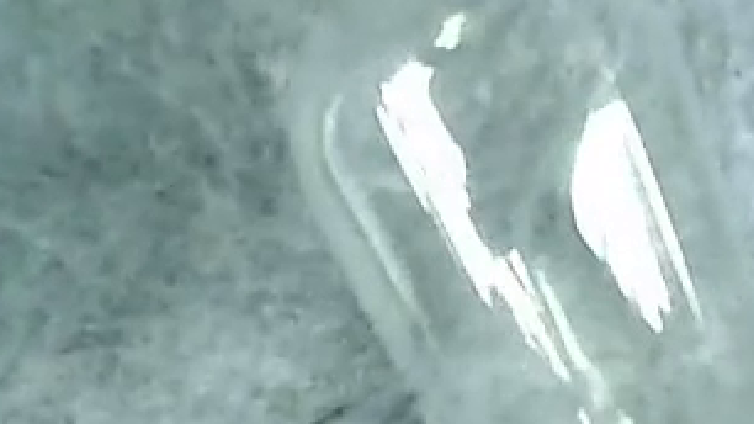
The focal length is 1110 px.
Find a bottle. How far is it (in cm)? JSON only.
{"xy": [503, 163], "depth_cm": 13.1}
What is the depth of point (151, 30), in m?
0.12
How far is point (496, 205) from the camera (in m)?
0.13
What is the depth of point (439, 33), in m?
0.12
